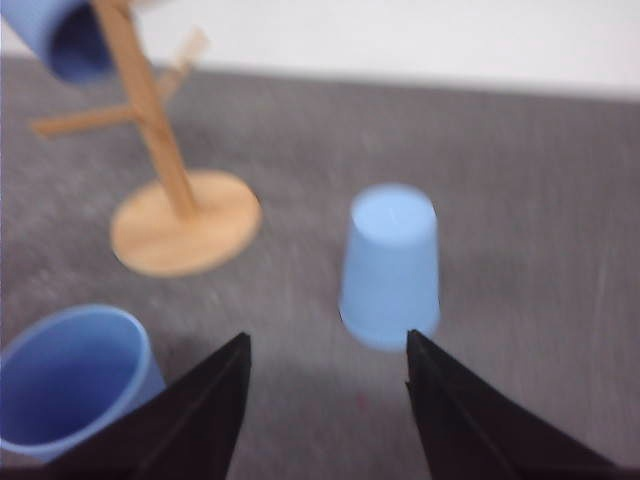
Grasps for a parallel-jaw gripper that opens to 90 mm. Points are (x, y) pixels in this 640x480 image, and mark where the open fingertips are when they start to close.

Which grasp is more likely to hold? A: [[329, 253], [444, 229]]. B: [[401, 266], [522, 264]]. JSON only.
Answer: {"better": "A", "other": "finger_hits_object"}

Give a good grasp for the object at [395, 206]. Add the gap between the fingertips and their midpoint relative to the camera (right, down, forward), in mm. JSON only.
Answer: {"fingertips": [[334, 250], [449, 255]], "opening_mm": 82, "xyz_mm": [45, 10, 324]}

